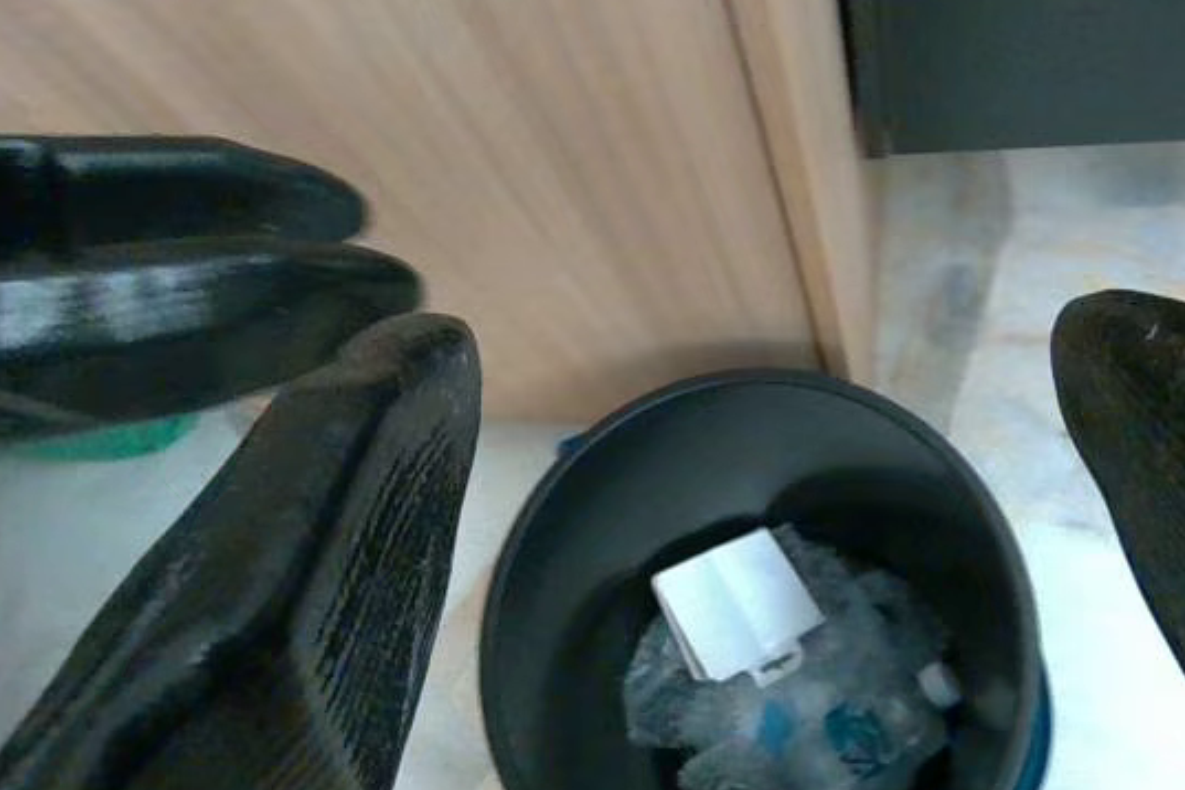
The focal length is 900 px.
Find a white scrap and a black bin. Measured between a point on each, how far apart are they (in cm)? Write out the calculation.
White scrap: pixel (735, 612), depth ≈ 61.4 cm
Black bin: pixel (539, 696), depth ≈ 48.9 cm
Offset across the image ≈ 11.4 cm
Depth offset = 61.4 - 48.9 = 12.5 cm
Straight-line distance = sqrt(offset across the image^2 + depth offset^2) = sqrt(11.4^2 + 12.5^2) = 16.9 cm
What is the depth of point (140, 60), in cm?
41.2
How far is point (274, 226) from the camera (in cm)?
17.5
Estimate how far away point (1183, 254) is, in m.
0.810
